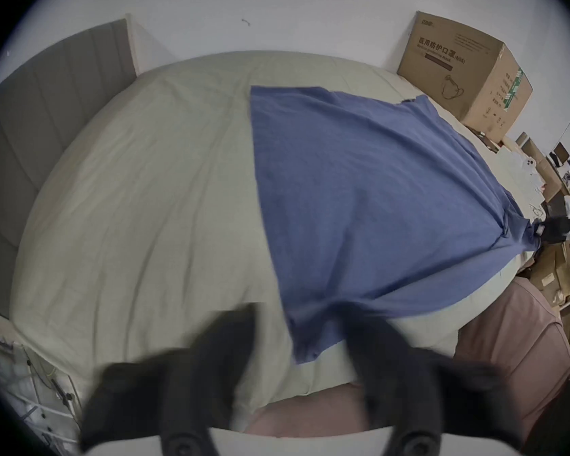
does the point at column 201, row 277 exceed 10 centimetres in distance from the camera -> yes
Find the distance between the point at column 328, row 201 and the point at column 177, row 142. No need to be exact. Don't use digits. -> twenty-four centimetres
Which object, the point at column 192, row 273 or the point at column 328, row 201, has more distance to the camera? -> the point at column 328, row 201
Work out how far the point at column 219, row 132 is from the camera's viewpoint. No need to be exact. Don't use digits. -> twenty-six centimetres
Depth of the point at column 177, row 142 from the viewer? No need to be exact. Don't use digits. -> twenty-five centimetres
